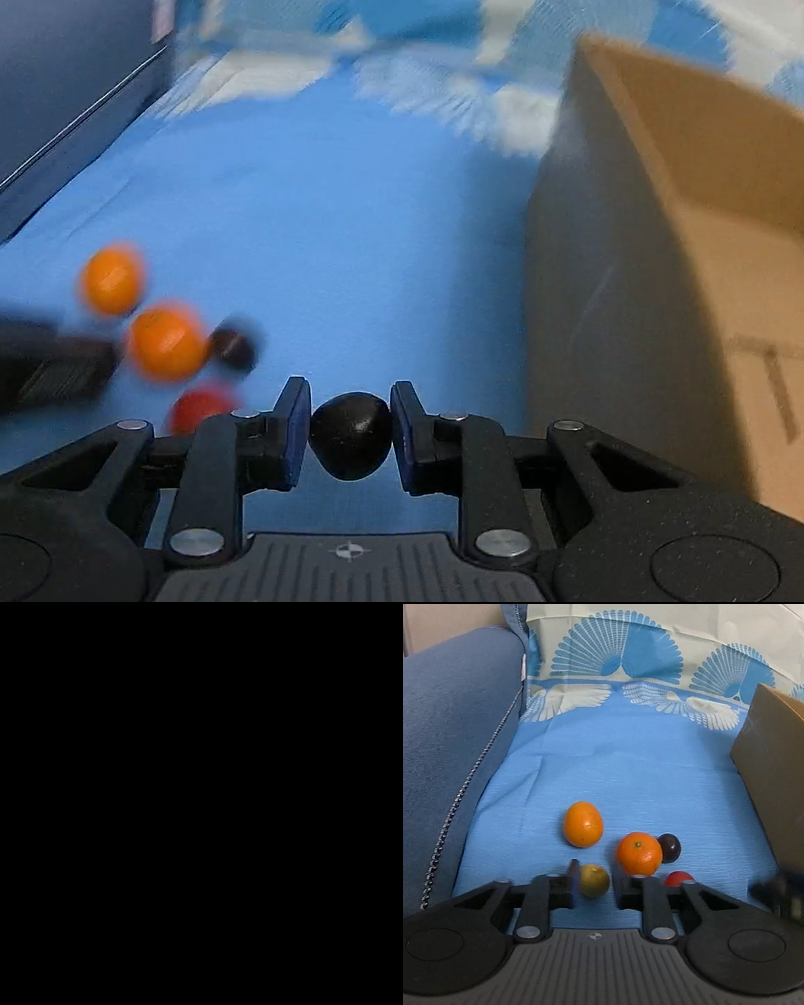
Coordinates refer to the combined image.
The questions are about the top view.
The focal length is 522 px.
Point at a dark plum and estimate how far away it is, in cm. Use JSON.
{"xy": [349, 446], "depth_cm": 12.8}
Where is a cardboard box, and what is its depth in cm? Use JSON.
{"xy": [633, 254], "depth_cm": 14.9}
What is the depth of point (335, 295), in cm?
28.7
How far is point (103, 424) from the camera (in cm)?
21.4
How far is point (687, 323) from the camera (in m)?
0.11
